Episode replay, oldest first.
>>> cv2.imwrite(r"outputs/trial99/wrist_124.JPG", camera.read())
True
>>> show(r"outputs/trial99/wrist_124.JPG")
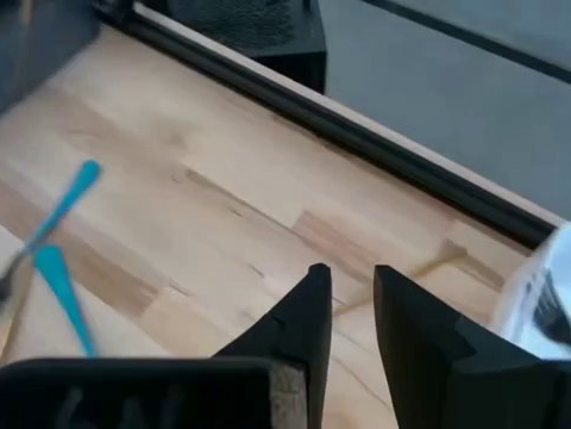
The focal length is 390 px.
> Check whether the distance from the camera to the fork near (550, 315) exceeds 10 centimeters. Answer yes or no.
Yes.
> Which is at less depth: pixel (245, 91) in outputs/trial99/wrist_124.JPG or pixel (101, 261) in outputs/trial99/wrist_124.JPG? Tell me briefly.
Pixel (101, 261) in outputs/trial99/wrist_124.JPG is the nearer one.
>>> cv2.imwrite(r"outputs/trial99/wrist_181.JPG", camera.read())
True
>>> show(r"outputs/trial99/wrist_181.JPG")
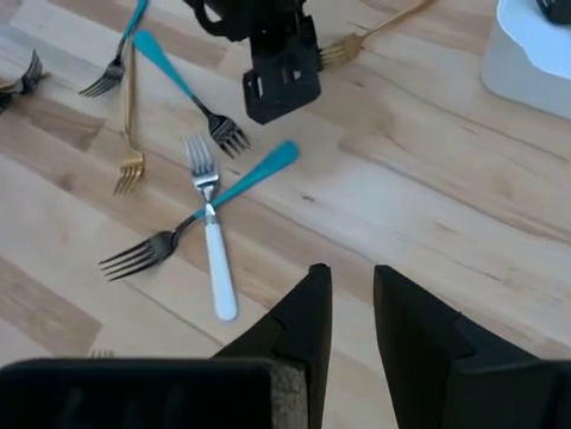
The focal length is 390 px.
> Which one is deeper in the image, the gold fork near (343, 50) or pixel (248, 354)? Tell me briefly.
The more distant is the gold fork near (343, 50).
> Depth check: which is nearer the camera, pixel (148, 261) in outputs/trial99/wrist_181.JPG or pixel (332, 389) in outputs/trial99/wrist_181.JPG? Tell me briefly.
Pixel (332, 389) in outputs/trial99/wrist_181.JPG, by the look of it.
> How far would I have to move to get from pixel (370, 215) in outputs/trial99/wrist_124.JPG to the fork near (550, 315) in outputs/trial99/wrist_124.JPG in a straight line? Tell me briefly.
Around 16 centimeters.
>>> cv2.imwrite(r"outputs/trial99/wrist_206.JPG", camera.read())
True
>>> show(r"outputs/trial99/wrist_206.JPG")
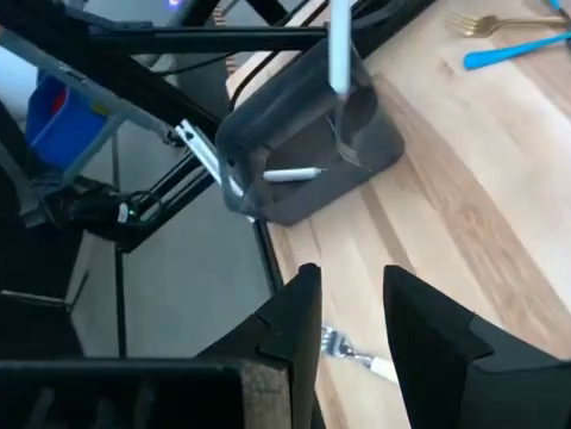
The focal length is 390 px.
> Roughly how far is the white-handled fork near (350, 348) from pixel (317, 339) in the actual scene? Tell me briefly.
approx 29 centimeters
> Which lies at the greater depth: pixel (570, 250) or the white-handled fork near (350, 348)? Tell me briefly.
The white-handled fork near (350, 348) lies farther out.
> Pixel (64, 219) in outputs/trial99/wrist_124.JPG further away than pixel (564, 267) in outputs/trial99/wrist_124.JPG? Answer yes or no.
Yes.
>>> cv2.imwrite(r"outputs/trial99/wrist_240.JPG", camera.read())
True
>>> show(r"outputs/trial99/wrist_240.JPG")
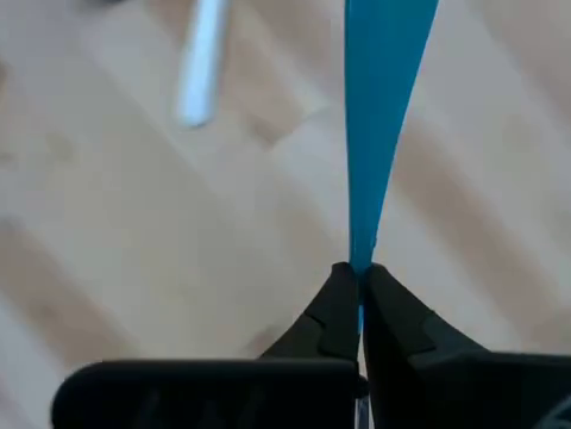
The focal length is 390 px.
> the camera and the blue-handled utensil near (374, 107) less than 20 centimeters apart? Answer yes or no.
Yes.
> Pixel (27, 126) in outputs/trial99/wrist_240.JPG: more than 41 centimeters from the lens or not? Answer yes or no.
No.
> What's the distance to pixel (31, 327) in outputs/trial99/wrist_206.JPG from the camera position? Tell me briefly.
About 223 centimeters.
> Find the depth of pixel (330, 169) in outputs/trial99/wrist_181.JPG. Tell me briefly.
Roughly 35 centimeters from the viewpoint.
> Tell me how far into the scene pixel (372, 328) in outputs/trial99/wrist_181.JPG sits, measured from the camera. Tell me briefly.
The camera is 31 centimeters from pixel (372, 328) in outputs/trial99/wrist_181.JPG.
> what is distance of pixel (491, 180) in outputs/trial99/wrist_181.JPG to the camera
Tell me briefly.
The depth is 31 centimeters.
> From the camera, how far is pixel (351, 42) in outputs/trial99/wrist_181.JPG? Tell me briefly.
37 centimeters.
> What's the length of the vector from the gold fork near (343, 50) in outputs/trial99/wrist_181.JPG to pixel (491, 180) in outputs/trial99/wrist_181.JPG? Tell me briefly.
Roughly 18 centimeters.
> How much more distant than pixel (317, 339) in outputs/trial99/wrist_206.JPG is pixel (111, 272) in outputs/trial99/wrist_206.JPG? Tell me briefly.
Pixel (111, 272) in outputs/trial99/wrist_206.JPG sits 226 centimeters further back.
